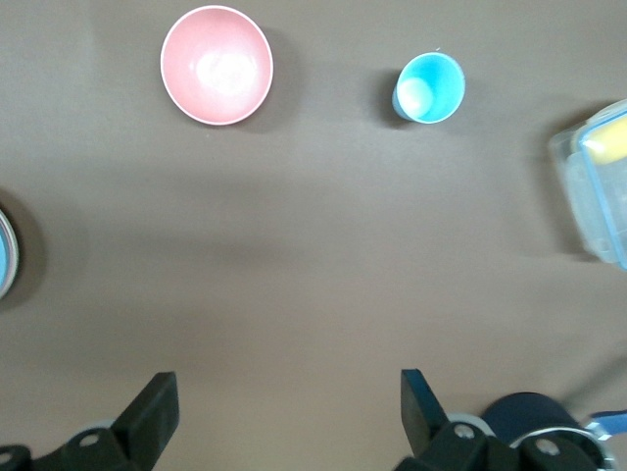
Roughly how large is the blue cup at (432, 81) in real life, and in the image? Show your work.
Actual size ≈ 8.9 cm
Opposite edges: (419, 122), (442, 53)
Apparent size = √((442 − 419)² + (122 − 53)²) = 73 px
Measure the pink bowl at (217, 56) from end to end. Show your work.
Actual size ≈ 13.8 cm
Opposite edges: (177, 104), (256, 25)
Apparent size = √((256 − 177)² + (104 − 25)²) = 112 px
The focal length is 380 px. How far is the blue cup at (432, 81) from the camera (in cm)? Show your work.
Depth = focal length × actual size / apparent size = 380 × 8.9 / 73 = 46.3 cm
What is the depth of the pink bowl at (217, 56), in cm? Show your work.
Depth = focal length × actual size / apparent size = 380 × 13.8 / 112 = 46.8 cm
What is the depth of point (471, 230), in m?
0.549
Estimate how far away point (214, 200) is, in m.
0.541
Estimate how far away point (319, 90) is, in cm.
50.9
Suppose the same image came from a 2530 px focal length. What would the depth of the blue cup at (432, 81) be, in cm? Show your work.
Depth = focal length × actual size / apparent size = 2530 × 8.9 / 73 = 308.5 cm
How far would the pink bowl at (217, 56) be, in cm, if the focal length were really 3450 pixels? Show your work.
Depth = focal length × actual size / apparent size = 3450 × 13.8 / 112 = 425.1 cm
